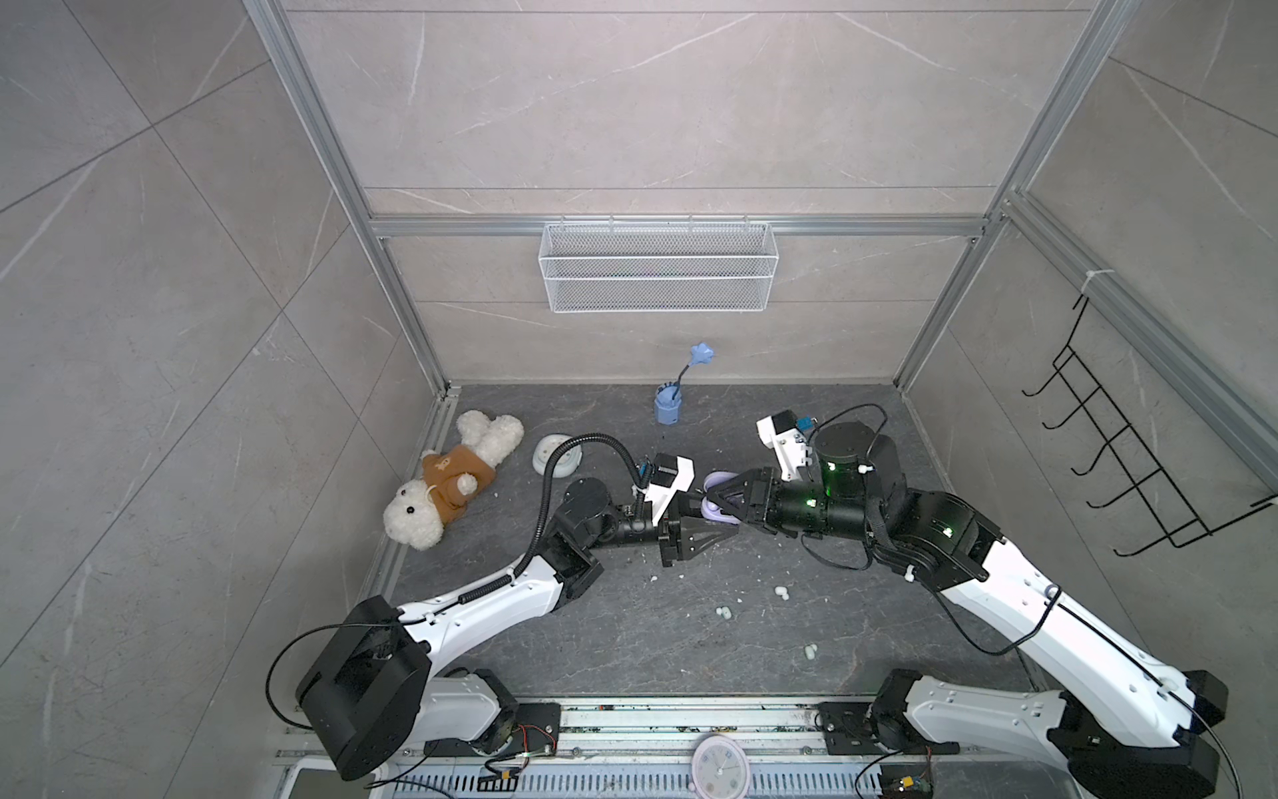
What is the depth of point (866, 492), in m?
0.46
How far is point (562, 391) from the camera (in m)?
1.22
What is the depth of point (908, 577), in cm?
43.6
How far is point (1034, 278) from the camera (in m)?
0.86
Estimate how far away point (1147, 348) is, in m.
0.63
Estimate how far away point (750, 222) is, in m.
0.91
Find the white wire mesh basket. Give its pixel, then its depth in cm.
(617, 274), 89.9 cm
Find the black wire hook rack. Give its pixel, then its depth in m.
(1093, 405), 0.740 m
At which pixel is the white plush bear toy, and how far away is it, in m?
(489, 441), 0.986 m
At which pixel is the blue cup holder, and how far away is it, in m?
(669, 395), 1.088 m
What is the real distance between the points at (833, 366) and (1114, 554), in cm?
69.9
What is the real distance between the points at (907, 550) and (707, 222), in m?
0.70
